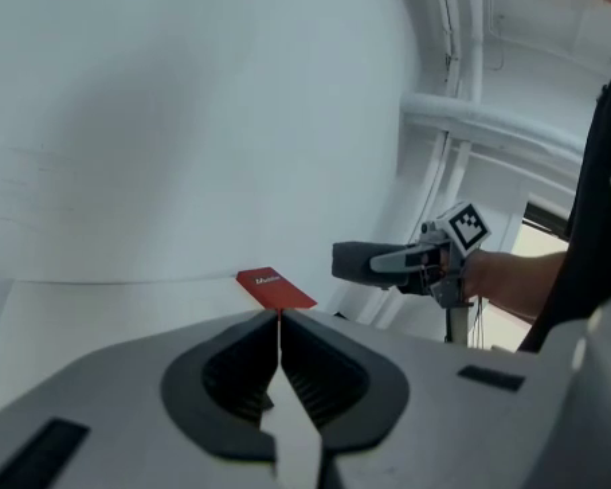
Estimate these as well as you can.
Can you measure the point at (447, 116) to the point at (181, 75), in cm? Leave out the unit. 154
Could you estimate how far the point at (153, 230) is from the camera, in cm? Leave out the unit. 42
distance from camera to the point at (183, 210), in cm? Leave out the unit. 46
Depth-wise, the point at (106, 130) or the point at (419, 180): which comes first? point at (106, 130)
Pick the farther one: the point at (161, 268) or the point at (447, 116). point at (447, 116)
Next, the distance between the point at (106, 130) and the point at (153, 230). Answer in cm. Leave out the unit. 26
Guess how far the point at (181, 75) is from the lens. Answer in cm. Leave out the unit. 29
